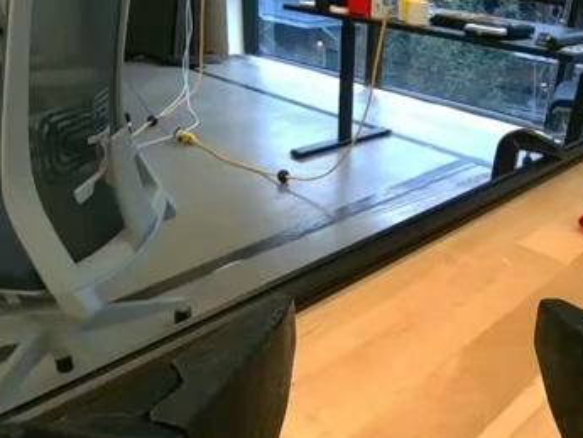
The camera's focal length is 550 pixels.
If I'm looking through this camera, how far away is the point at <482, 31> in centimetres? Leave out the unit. 199
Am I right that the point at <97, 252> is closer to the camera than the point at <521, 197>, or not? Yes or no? no
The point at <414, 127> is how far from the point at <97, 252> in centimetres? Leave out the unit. 265
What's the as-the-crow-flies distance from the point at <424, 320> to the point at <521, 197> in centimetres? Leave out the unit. 26
